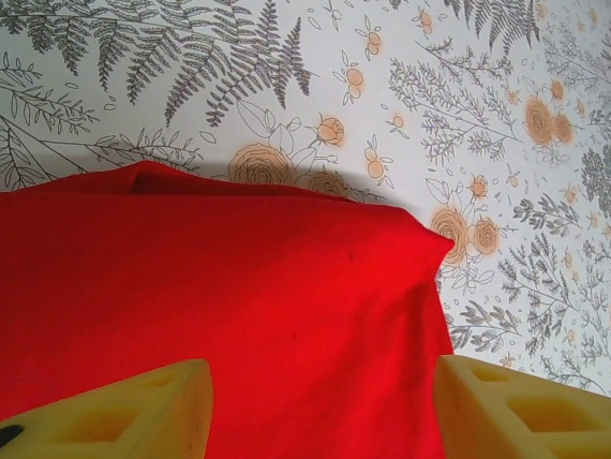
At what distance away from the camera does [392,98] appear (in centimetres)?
28.3

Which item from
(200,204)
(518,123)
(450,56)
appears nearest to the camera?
(200,204)

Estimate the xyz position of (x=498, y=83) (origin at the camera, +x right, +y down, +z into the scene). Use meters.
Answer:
(0.166, -0.126, 0.351)

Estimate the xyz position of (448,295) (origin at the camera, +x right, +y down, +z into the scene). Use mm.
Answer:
(100, 46, 290)

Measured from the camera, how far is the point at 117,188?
0.560 ft

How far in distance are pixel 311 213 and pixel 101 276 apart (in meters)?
0.09

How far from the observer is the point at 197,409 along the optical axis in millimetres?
85

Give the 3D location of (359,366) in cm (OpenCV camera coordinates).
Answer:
(2.7, 6.7, 20.6)

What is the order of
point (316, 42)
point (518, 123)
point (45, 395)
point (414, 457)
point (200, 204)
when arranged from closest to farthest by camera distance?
point (45, 395), point (200, 204), point (414, 457), point (316, 42), point (518, 123)

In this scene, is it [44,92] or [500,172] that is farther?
[500,172]

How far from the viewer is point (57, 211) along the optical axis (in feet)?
0.49

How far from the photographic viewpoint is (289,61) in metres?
0.24

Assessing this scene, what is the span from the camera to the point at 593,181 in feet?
1.37

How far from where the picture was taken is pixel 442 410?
8.9 cm

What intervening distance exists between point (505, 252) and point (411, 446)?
184 millimetres

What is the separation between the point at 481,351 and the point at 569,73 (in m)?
0.31

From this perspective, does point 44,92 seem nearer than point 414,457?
Yes

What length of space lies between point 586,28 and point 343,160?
1.302ft

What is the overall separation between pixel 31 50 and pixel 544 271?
38.4 cm

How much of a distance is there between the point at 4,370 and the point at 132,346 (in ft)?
0.12

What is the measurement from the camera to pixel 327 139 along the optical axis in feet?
0.82

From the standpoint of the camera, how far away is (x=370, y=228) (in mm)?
204
